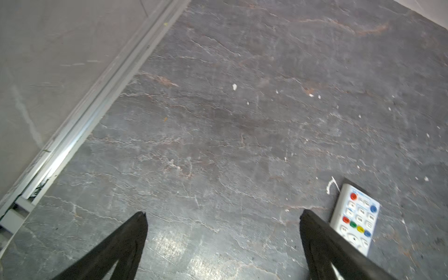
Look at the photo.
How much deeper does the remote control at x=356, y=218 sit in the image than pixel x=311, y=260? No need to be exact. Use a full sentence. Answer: The depth of the remote control at x=356, y=218 exceeds that of pixel x=311, y=260 by 0.13 metres.
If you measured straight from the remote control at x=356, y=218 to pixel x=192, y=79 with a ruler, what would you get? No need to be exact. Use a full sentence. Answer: A string stretched from the remote control at x=356, y=218 to pixel x=192, y=79 would measure 0.31 metres.
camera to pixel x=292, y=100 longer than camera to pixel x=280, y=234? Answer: yes
